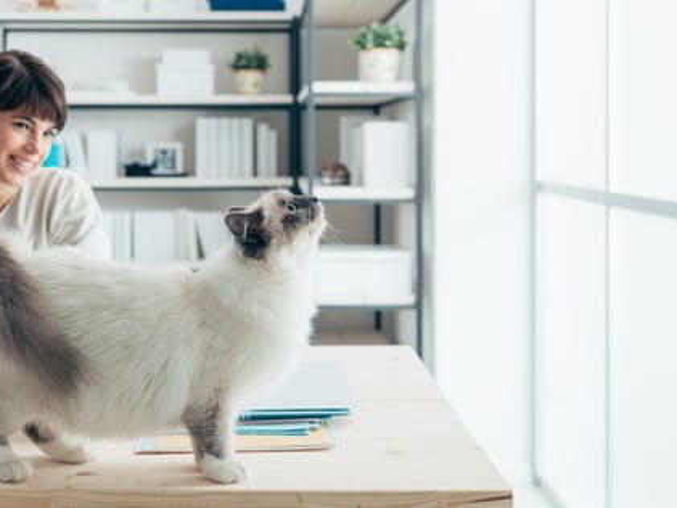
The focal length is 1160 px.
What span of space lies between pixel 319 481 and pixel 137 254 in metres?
3.22

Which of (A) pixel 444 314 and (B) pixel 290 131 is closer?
(A) pixel 444 314

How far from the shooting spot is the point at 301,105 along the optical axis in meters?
4.43

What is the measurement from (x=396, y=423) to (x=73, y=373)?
463 mm

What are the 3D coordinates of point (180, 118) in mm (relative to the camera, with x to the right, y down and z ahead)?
(-615, -530, 4552)

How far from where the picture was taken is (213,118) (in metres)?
4.47

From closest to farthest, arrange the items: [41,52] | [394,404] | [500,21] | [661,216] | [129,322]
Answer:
[129,322] → [394,404] → [661,216] → [500,21] → [41,52]

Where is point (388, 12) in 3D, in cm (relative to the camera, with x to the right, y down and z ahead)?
(18, -86, 411)

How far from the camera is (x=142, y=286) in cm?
115

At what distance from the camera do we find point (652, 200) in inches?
100

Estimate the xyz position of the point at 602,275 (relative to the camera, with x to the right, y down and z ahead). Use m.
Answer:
(0.67, 0.06, 2.94)

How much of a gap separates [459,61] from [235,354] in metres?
2.41

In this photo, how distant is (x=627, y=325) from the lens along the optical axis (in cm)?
270

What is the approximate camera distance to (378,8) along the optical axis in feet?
13.2

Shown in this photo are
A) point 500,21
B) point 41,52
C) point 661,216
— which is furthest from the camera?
point 41,52

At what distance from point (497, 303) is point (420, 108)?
629 millimetres

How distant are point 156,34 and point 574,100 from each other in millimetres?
1921

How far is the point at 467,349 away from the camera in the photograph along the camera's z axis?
3491 mm

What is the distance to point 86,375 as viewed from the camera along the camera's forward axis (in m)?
1.11

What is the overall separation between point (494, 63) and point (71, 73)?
5.98 ft

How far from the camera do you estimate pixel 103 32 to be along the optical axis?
14.8 ft

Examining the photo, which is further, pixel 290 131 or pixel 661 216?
pixel 290 131

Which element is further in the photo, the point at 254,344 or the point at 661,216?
the point at 661,216
